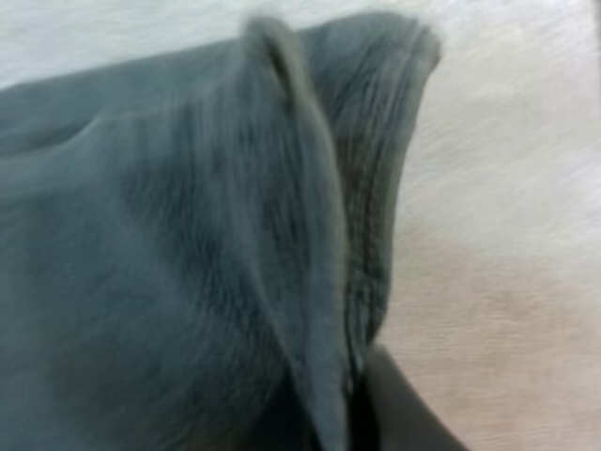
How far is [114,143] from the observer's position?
166 mm

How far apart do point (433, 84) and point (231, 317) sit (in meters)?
0.123

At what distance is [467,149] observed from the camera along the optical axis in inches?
9.25

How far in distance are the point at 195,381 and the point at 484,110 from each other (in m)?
0.159

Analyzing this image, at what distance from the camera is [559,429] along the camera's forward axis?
0.763 feet

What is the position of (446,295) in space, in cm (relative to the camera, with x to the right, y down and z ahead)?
(5.6, 2.5, 23.0)

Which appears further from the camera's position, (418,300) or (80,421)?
(418,300)

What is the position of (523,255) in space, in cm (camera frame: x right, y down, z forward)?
(8.9, 0.9, 23.6)

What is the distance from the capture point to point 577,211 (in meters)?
0.241

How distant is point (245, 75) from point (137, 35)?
0.073 metres

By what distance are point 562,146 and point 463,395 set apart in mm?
111

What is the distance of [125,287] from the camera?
16.4 cm

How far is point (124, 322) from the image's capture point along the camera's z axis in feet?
0.536

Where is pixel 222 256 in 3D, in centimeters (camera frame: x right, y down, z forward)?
(-2.4, 0.6, 16.2)

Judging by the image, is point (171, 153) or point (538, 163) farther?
point (538, 163)

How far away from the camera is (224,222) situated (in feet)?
0.531

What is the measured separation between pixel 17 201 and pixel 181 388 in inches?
2.78

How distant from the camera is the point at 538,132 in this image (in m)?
0.241

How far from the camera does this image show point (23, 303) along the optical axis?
0.530 feet

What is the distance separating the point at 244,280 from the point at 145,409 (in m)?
0.046

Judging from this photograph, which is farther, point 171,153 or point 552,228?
point 552,228
